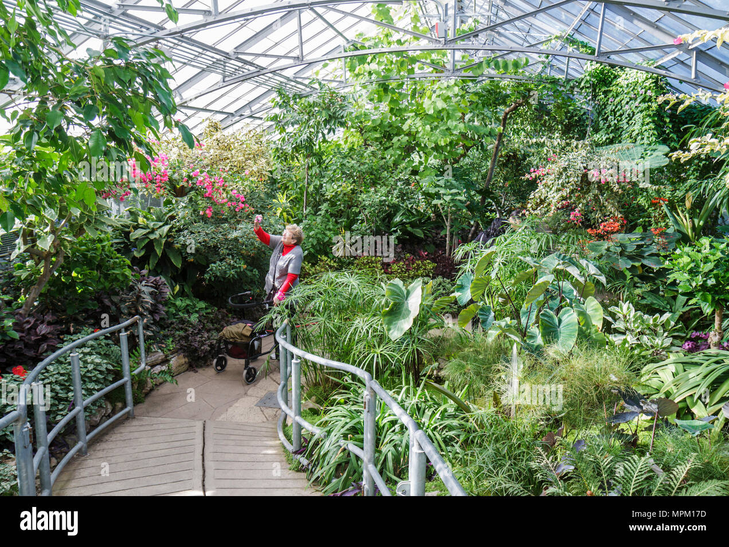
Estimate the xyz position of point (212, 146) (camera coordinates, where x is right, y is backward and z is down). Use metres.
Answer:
(-2.14, -6.61, -1.79)

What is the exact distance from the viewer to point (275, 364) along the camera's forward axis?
5.12 metres

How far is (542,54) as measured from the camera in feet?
19.1

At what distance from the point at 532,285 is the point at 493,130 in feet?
12.3

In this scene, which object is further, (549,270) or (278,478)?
(549,270)

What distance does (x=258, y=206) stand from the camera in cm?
639

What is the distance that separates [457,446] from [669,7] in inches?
165

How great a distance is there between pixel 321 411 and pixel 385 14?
5.39 m

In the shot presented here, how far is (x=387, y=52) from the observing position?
646cm

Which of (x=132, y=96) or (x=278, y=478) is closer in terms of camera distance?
(x=132, y=96)

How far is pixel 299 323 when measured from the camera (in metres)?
3.87

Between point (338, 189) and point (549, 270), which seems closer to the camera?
point (549, 270)

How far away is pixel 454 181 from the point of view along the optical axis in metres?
6.88

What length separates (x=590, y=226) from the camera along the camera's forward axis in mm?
7230

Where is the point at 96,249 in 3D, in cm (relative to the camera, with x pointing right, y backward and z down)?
(-241, -421, -22)

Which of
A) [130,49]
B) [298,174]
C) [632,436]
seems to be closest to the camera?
[130,49]

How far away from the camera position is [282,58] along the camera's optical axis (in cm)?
747

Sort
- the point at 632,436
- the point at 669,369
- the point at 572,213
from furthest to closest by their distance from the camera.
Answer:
the point at 572,213 → the point at 669,369 → the point at 632,436

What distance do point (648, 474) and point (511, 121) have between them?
7.74 metres

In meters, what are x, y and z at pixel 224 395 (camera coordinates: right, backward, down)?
(-1.25, -4.19, 1.09)

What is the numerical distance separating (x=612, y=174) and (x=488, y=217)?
7.46 feet

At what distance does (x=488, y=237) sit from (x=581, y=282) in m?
3.92

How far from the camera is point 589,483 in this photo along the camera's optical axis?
7.13 ft
